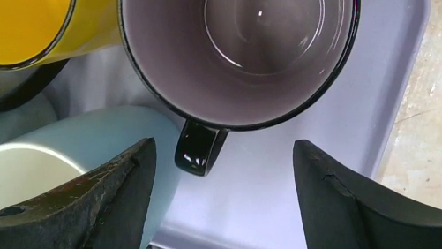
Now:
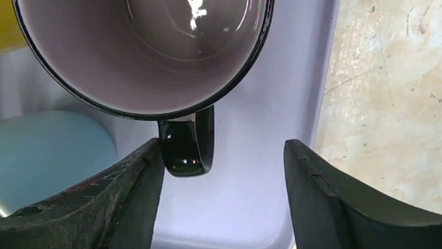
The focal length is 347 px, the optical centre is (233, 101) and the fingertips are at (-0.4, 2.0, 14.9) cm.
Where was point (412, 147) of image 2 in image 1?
out of view
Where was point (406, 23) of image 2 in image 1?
out of view
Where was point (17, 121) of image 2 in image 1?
[100, 113]
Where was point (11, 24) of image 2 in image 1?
[113, 25]
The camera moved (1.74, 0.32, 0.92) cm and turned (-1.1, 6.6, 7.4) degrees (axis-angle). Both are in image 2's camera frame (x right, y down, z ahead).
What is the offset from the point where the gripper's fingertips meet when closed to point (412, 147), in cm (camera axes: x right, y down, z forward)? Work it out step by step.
Match in image 1: out of view, so can't triangulate
Depth: about 21.2 cm
Right of the camera = (x - centre x) * depth / focal length = (412 - 233) * 21.2 / 347 = 10.9 cm
Down from the camera = (y - centre y) * depth / focal length = (147 - 101) * 21.2 / 347 = 2.8 cm
Offset = (right, down, depth) - fingertips = (10.9, 2.8, 21.2) - (-0.4, 2.0, 14.9) = (11.3, 0.8, 6.3) cm
Between the fingers? no
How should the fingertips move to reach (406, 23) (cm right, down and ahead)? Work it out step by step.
Match in image 1: out of view, so can't triangulate
Depth: about 19.3 cm
Right of the camera = (x - centre x) * depth / focal length = (406 - 233) * 19.3 / 347 = 9.6 cm
Down from the camera = (y - centre y) * depth / focal length = (23 - 101) * 19.3 / 347 = -4.3 cm
Offset = (right, down, depth) - fingertips = (9.6, -4.3, 19.3) - (-0.4, 2.0, 14.9) = (10.0, -6.3, 4.4) cm
Between the fingers? no
